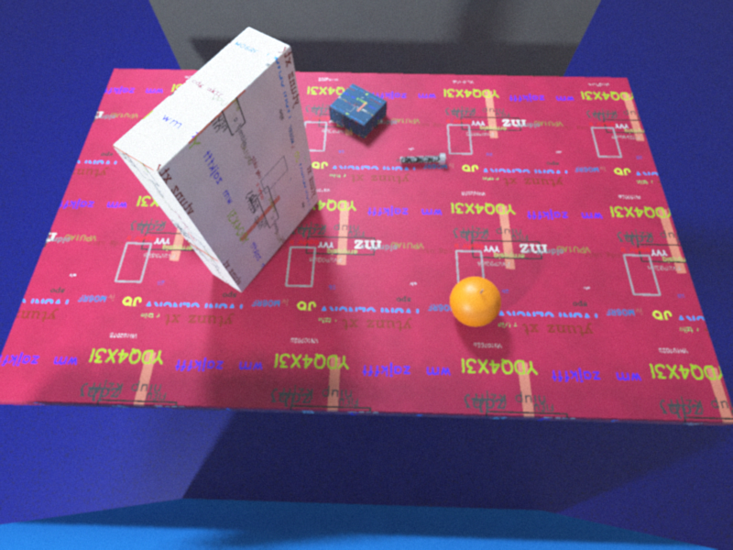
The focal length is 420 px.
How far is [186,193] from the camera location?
41.2cm

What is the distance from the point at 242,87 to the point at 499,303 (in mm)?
394

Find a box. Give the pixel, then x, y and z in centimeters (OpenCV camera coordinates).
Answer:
[357, 110], at (-1.5, -27.9, 72.0)

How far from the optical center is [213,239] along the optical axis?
48.8cm

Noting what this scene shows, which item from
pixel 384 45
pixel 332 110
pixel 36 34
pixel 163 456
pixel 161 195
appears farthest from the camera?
pixel 36 34

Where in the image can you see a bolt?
(425,159)

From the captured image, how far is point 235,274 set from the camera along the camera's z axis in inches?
22.56

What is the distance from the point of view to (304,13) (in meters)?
0.962

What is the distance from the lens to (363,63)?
1.077 metres

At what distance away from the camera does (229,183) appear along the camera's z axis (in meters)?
0.462

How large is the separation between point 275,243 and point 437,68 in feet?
2.407

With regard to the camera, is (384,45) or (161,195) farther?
(384,45)

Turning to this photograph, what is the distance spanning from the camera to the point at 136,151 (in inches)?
14.82

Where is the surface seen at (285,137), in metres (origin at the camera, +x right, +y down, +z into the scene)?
(-0.097, -0.164, 0.510)

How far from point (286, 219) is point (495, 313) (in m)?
0.319

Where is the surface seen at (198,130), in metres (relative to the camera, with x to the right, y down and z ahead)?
(-0.153, -0.131, 0.386)

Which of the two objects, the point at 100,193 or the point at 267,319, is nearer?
the point at 267,319

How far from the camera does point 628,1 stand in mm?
2071

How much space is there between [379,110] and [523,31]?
51.7cm
